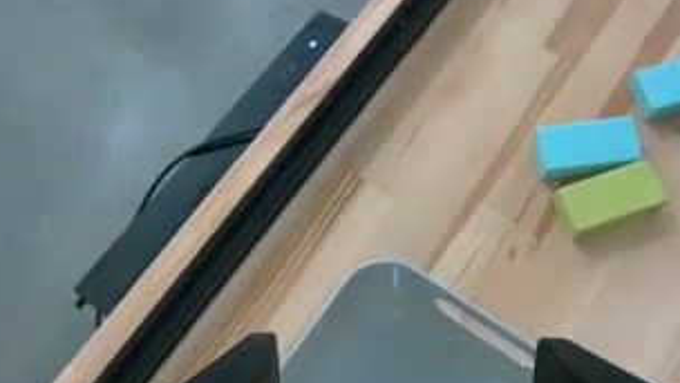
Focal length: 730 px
As for the point at (x=282, y=281) and the point at (x=39, y=341), the farther away is the point at (x=39, y=341).
As for the point at (x=274, y=88) and the point at (x=294, y=180), the farther away is the point at (x=274, y=88).
The camera is separated from the point at (x=609, y=113) by 18.4 inches.
The point at (x=303, y=290) is at a depth of 17.1 inches.
A string stretched from the point at (x=609, y=113) to the point at (x=39, y=341) would measure 45.6 inches.
From the viewpoint of this photo, the point at (x=591, y=83) is 18.8 inches away.
